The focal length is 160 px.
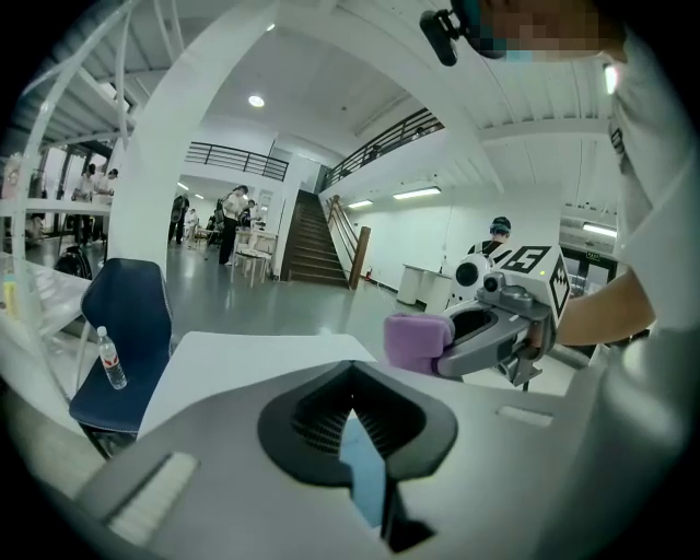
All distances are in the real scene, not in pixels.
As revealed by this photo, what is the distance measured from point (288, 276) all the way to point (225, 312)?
137.4 cm

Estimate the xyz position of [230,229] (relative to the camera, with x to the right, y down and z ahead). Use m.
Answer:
(-2.168, -0.894, 2.518)

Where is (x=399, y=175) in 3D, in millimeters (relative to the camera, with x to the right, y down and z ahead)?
(984, -2097, 2962)

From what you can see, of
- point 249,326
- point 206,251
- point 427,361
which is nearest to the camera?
point 427,361

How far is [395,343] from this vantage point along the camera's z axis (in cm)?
12.9

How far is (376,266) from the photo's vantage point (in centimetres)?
419.0

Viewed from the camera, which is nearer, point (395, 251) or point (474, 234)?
point (474, 234)

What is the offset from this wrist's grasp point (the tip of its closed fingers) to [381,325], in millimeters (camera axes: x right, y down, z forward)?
(353, 509, 1820)

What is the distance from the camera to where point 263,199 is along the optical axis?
480.7 centimetres

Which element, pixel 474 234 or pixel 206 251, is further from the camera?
pixel 206 251

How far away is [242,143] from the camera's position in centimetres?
400.4

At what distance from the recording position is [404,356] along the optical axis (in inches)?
4.99

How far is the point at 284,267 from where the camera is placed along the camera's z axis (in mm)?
2593

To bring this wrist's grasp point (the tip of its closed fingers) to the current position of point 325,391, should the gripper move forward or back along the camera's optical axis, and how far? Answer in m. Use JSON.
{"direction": "back", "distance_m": 0.036}

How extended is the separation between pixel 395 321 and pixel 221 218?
11.500ft

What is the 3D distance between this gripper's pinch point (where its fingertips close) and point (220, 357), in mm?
460

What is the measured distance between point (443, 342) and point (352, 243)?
362.4 cm

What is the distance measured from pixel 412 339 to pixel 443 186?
3886 mm

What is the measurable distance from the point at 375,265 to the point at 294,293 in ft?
8.118

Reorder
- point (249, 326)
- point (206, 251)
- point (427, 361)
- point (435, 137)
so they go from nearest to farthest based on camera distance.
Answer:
point (427, 361) < point (249, 326) < point (435, 137) < point (206, 251)

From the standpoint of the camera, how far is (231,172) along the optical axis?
13.505 ft

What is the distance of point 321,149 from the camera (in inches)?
199.52

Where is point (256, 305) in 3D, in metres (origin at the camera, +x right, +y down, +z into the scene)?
(-1.034, 0.295, 1.653)

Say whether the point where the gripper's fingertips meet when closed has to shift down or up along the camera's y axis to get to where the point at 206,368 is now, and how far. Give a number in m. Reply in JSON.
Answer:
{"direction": "down", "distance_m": 0.165}

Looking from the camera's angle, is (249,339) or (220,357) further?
(249,339)

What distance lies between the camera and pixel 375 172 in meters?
3.083

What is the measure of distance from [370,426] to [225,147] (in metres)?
6.897
